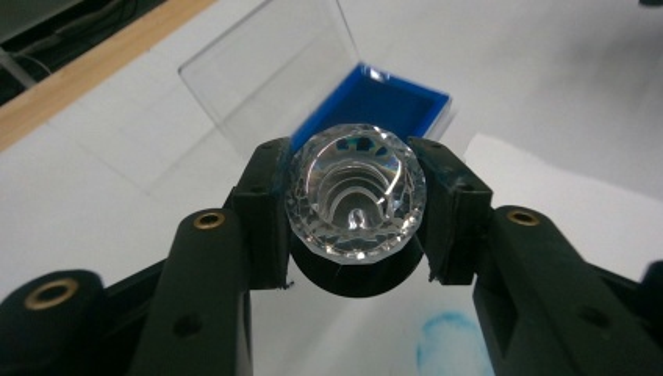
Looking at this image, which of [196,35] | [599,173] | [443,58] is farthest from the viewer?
[196,35]

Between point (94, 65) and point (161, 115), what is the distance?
0.162 m

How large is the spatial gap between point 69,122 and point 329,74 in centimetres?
24.3

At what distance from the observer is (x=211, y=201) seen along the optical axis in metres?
0.250

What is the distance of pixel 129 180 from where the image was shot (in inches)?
10.52

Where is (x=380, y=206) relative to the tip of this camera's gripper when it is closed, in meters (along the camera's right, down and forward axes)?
(0.009, 0.009, -0.015)

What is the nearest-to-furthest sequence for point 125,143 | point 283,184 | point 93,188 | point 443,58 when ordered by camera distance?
point 283,184 < point 93,188 < point 125,143 < point 443,58

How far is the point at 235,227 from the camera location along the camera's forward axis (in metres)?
0.075

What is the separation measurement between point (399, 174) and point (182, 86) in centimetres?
29.5

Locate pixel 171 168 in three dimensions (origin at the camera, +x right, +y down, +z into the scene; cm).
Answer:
(-12.8, -1.6, 27.0)

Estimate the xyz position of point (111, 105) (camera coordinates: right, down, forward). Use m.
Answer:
(-0.208, -0.078, 0.317)

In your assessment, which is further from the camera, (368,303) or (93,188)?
(93,188)

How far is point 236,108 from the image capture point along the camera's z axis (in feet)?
0.753

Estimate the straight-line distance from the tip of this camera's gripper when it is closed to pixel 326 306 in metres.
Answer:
0.122

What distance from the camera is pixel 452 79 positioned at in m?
0.298

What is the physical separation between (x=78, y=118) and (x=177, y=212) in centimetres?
16.1

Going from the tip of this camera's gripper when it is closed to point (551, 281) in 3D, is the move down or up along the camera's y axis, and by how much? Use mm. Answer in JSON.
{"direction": "down", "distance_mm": 21}

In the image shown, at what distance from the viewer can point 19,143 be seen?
0.988 feet

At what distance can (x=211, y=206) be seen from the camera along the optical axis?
0.248 m

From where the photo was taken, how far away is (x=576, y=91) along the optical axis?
0.277 meters

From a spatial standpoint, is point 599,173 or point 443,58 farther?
point 443,58

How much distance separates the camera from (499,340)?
7.1cm

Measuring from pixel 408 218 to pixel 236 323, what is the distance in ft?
0.175

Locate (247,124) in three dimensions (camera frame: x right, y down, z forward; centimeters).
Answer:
(-6.2, -4.7, 24.8)

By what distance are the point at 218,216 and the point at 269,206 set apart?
1.2 cm

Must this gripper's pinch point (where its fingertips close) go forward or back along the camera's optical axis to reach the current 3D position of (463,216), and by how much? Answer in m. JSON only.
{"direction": "back", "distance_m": 0.027}
